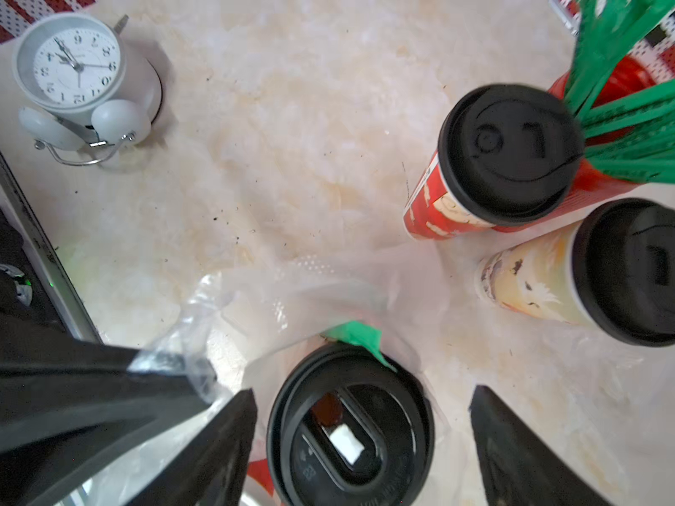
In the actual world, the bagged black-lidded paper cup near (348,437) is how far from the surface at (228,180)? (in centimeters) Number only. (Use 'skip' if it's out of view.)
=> 29.2
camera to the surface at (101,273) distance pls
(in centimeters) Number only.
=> 32.7
